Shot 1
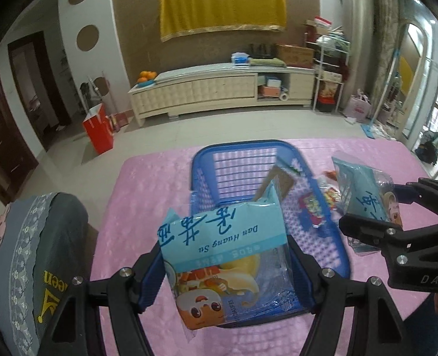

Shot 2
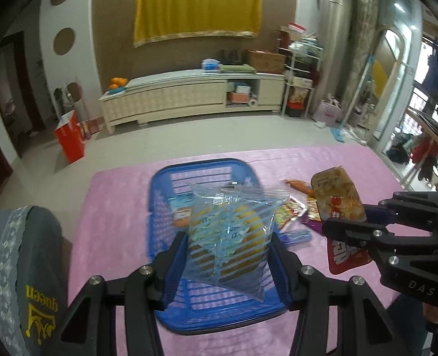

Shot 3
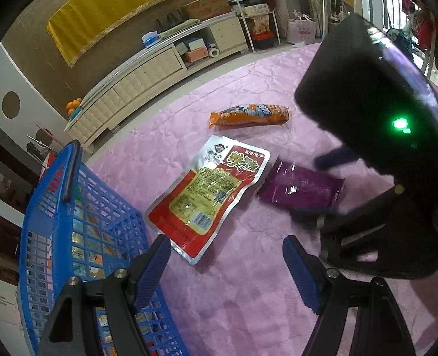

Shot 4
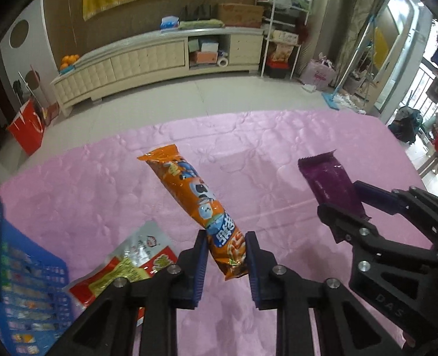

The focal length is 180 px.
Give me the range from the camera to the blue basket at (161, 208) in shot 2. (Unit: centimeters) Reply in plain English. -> The blue basket at (161, 208) in shot 2 lies at roughly 29.2 centimetres from the camera.
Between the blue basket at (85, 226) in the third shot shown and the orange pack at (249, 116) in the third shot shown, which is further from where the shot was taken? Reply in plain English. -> Between the orange pack at (249, 116) in the third shot shown and the blue basket at (85, 226) in the third shot shown, the object deeper in the scene is the orange pack.
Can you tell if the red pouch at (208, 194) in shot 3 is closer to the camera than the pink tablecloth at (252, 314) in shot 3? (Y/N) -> N
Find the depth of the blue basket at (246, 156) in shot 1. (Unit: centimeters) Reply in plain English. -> From where the picture was taken, the blue basket at (246, 156) in shot 1 is about 31.1 centimetres away.
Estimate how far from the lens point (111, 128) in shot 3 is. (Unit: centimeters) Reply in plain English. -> Point (111, 128) in shot 3 is at a depth of 130.7 centimetres.
